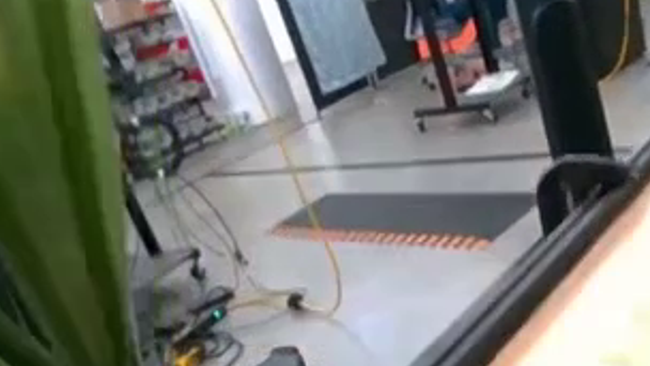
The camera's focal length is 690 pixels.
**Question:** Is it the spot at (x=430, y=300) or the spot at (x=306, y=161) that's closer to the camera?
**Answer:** The spot at (x=430, y=300).

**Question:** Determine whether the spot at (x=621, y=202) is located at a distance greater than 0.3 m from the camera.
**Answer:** Yes.

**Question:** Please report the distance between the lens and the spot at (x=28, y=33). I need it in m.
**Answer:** 0.1 m.

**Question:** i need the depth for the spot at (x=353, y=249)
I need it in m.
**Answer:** 3.0 m.

